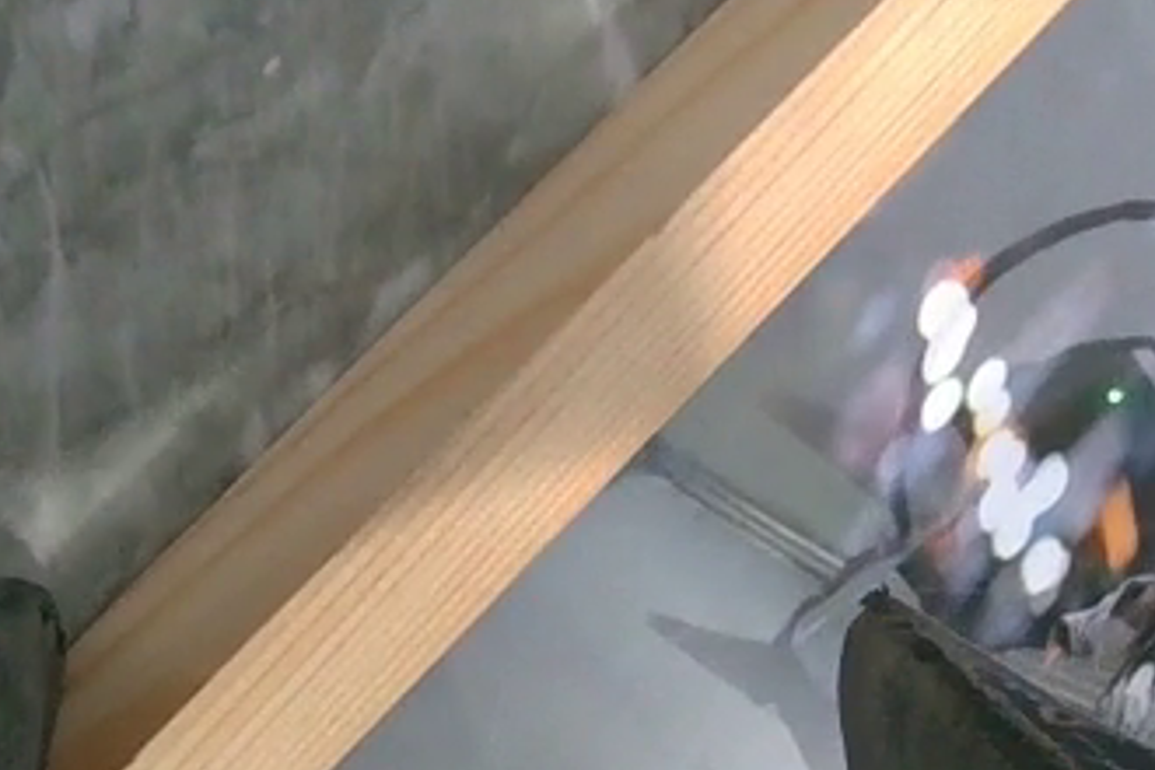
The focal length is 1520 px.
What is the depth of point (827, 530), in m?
0.210
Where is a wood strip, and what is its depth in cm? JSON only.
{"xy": [302, 603], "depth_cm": 14.6}
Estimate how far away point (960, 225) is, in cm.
20.1
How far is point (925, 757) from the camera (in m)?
0.117
